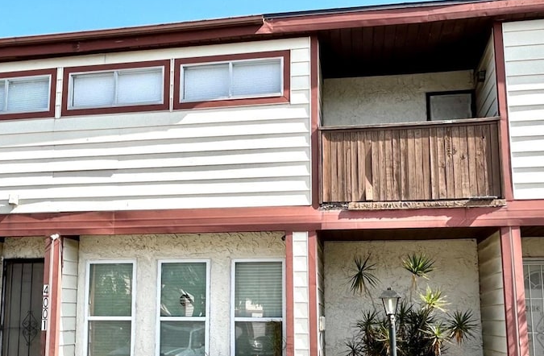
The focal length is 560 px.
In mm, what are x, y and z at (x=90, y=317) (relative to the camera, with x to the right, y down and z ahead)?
(-2980, 2296, 9016)

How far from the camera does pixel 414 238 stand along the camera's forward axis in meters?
9.51

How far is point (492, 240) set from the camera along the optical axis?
8.53 meters

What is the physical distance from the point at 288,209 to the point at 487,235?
322cm

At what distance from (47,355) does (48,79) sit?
4514 mm

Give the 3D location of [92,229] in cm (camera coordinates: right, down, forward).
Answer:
(-284, 82, 876)

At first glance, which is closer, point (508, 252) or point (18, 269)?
point (508, 252)

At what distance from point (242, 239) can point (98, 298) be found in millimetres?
2616

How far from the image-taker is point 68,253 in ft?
29.5

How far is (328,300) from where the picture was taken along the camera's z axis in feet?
32.1

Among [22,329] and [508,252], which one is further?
[22,329]

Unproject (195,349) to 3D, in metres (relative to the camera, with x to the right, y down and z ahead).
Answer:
(-1.22, 2.73, 8.73)

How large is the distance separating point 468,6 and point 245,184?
4223 millimetres

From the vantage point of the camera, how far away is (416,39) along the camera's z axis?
921 centimetres

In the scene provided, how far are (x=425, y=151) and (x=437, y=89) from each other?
245cm

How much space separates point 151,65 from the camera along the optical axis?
363 inches

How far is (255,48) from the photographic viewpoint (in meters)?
8.98

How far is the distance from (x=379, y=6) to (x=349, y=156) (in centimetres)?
234

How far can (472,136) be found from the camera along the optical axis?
8.28 meters

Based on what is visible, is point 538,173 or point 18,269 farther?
point 18,269

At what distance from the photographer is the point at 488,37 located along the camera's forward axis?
8.97 m
